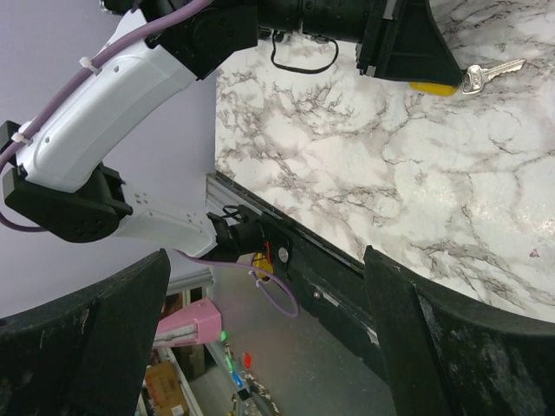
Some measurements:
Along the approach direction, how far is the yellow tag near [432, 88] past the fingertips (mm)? 226 mm
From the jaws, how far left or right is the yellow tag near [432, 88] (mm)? 159 mm right
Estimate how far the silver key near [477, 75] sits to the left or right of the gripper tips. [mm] 193 mm right
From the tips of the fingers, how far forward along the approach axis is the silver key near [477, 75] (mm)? 217 mm
